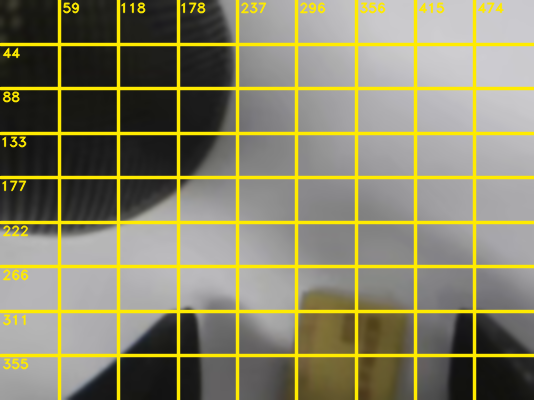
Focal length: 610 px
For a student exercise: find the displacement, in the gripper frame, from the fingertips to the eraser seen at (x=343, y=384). right 0.2 inches, then down 0.2 inches, then back 0.2 inches
